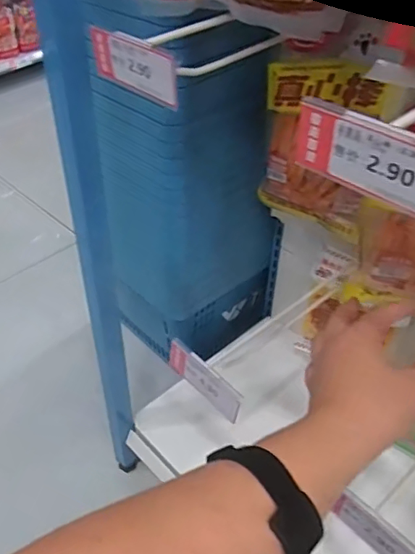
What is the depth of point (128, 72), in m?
0.407
